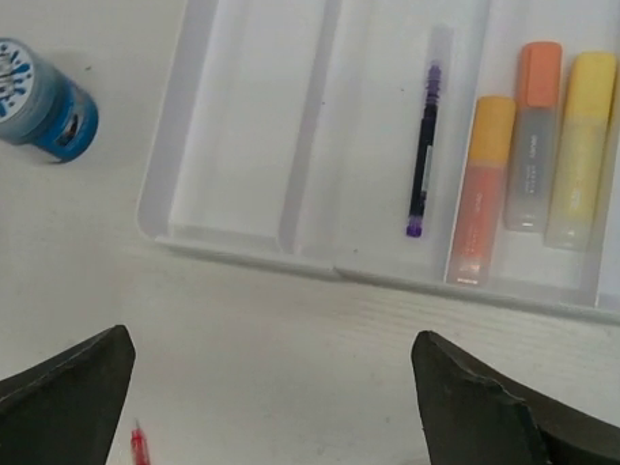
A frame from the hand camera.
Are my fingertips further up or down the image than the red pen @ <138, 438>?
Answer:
up
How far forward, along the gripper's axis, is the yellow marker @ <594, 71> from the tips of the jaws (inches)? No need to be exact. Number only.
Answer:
8
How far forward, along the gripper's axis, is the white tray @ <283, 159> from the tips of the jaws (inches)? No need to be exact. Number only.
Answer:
9
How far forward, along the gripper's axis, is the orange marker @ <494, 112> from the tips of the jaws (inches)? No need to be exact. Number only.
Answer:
8
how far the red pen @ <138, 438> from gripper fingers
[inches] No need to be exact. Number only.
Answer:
10
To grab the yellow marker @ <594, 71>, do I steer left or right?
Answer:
right
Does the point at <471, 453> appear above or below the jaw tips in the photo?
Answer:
below
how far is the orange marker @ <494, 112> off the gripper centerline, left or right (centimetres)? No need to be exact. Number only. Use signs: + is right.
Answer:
+13
